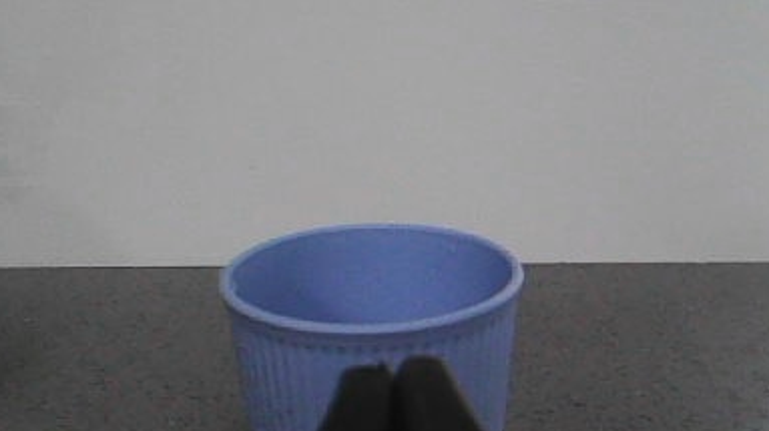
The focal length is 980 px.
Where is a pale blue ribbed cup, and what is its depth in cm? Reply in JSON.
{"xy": [328, 299], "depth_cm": 31.1}
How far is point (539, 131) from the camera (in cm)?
56.7
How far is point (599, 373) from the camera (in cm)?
44.6
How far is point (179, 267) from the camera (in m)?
0.592
